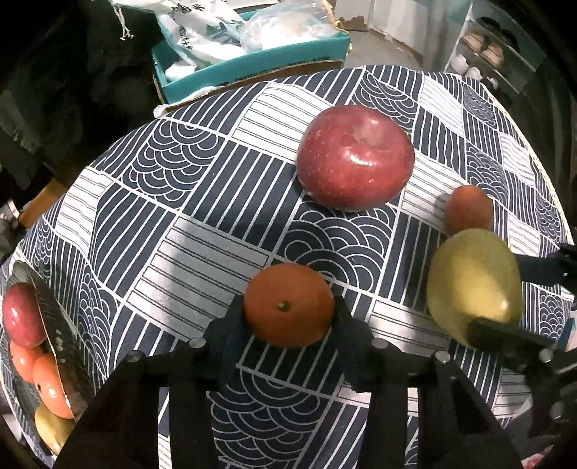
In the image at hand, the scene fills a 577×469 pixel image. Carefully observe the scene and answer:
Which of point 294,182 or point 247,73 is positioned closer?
point 294,182

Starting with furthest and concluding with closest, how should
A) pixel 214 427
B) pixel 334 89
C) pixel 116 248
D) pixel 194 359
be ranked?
1. pixel 334 89
2. pixel 116 248
3. pixel 214 427
4. pixel 194 359

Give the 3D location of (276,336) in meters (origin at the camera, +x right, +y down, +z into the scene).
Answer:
(-0.005, 0.042, 0.093)

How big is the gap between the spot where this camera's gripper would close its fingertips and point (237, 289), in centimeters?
3.2

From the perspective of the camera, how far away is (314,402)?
0.11 m

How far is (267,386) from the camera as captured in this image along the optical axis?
0.12 m

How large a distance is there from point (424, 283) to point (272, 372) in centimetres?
12.4

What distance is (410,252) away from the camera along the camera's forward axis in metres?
0.15

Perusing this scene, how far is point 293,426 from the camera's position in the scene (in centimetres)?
10.5

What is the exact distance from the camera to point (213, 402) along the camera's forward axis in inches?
4.13

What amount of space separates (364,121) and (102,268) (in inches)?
7.65

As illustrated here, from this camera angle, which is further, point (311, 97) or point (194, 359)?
point (311, 97)

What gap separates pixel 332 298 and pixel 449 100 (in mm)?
305

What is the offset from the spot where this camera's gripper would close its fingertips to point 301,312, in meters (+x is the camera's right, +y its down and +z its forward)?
(0.006, -0.005, -0.038)

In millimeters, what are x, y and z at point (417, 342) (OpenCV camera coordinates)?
(92, 70, 126)

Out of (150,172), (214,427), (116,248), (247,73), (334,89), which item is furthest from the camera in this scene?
(247,73)

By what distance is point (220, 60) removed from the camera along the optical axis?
270 mm

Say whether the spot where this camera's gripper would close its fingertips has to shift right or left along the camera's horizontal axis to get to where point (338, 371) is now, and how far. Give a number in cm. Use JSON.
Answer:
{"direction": "right", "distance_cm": 3.3}

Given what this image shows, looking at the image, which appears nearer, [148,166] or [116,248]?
[116,248]

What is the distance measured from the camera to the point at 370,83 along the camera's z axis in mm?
175

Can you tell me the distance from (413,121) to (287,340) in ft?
0.78

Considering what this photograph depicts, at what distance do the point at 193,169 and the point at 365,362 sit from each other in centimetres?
16.8

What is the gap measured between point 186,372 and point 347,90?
241 millimetres

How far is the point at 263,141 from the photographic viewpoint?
0.16 meters

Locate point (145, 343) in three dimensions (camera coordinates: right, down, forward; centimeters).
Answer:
(-8.9, 6.3, 10.8)

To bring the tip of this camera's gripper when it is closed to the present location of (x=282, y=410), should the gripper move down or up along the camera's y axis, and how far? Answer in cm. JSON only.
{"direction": "down", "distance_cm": 7.0}

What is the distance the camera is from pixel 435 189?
0.542ft
